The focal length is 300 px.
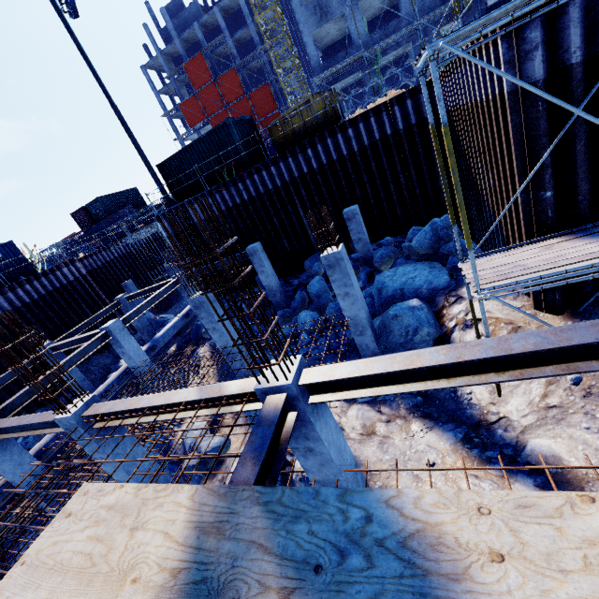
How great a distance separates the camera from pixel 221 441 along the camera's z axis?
993 cm

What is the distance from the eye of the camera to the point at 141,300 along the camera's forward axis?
25375 mm

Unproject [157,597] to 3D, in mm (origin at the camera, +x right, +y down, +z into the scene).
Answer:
(-1142, 2401, 2412)

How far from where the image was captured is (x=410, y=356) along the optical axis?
12.1ft

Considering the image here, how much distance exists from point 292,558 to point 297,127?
16.7m

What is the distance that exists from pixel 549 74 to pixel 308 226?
36.9 ft

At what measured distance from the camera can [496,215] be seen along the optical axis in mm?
8461

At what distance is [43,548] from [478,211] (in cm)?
1316

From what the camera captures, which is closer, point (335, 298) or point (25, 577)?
point (25, 577)

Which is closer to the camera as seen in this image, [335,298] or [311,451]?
[311,451]

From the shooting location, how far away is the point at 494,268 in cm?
607

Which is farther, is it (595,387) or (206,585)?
(595,387)

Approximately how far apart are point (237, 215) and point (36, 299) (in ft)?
44.8

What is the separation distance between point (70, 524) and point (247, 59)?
5770 centimetres

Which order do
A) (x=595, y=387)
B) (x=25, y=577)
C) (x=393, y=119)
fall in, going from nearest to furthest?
(x=25, y=577), (x=595, y=387), (x=393, y=119)

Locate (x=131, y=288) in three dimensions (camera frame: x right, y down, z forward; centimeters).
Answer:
(-1390, -89, 2478)

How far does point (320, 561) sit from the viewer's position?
2.17 m

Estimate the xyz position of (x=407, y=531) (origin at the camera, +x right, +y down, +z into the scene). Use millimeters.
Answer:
(763, 1634, 2113)

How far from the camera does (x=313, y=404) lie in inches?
172

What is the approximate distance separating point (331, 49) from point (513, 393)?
3680cm

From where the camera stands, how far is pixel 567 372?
3064 mm

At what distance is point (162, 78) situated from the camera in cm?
5431

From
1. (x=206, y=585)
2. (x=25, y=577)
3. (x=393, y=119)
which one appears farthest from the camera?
(x=393, y=119)
